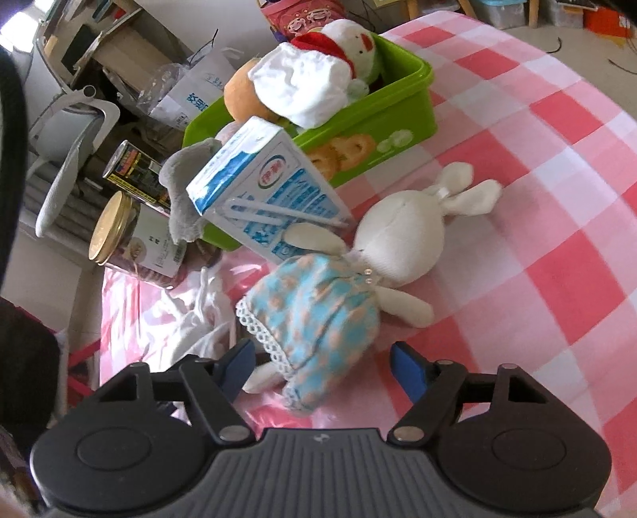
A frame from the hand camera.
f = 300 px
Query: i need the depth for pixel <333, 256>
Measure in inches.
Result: 6.7
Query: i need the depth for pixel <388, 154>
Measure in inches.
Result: 8.8
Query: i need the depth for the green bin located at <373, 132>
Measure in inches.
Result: 7.9
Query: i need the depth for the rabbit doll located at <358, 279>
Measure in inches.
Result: 6.2
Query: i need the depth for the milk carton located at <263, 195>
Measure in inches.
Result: 6.2
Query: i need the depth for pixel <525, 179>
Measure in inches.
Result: 6.5
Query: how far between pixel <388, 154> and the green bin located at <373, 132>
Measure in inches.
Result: 1.1
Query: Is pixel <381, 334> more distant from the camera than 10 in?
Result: no
